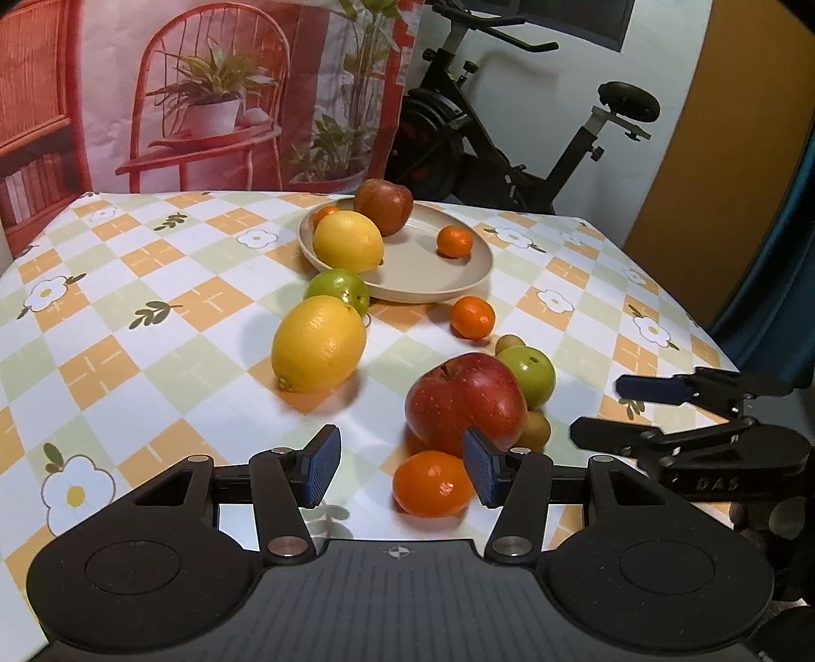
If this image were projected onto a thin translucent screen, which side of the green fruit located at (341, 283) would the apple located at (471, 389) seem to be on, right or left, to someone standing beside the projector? right
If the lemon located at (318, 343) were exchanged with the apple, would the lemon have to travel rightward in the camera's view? yes
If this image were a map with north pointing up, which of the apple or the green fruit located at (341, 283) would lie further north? the green fruit
